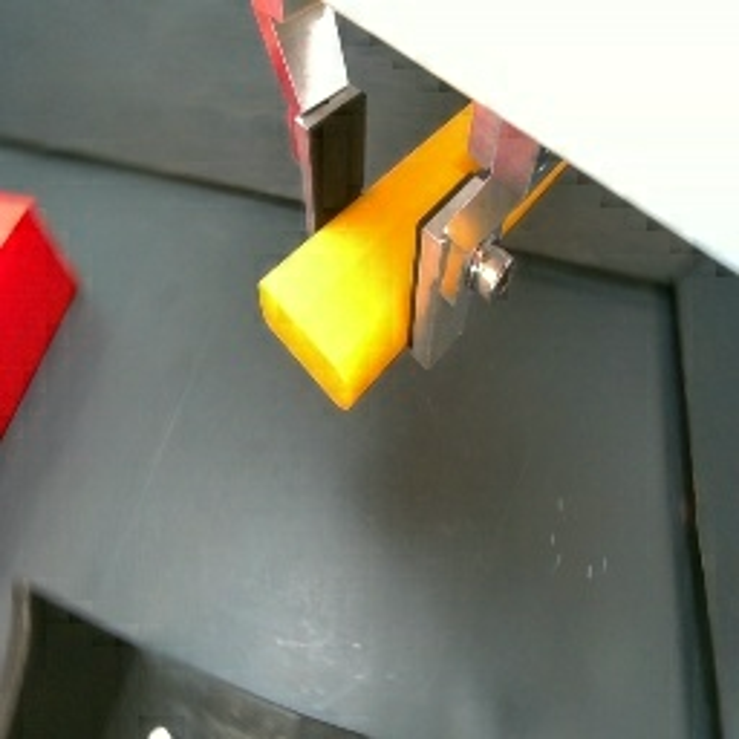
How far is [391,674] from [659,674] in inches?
4.18

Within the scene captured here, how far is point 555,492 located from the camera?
0.210m

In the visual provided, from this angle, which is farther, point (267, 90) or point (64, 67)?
point (64, 67)

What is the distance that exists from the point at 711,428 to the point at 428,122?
18.6cm

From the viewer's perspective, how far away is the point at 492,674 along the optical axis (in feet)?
0.589

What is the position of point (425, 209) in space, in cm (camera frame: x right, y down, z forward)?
(2.1, -3.9, 14.6)

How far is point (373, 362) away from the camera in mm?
127

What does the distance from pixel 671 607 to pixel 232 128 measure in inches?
12.21

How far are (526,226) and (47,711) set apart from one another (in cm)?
27.1

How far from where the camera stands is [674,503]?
8.06 inches

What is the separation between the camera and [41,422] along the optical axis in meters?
0.240

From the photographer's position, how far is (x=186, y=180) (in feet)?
1.038

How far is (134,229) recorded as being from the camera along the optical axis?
0.990 feet

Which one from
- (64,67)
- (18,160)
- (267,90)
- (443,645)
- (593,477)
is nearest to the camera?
(443,645)

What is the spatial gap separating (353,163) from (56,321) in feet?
0.725

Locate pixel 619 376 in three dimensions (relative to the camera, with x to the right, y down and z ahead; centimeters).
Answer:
(13.6, 0.3, 23.5)

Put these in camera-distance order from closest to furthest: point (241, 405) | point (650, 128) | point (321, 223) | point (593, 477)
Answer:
1. point (650, 128)
2. point (321, 223)
3. point (593, 477)
4. point (241, 405)

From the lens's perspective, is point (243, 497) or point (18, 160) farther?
point (18, 160)

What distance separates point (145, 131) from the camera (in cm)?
31.4

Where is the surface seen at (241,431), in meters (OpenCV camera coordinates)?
(-0.062, 0.024, 0.232)

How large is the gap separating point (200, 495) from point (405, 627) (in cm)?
10.7

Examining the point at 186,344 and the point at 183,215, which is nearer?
the point at 186,344

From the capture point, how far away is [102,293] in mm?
278
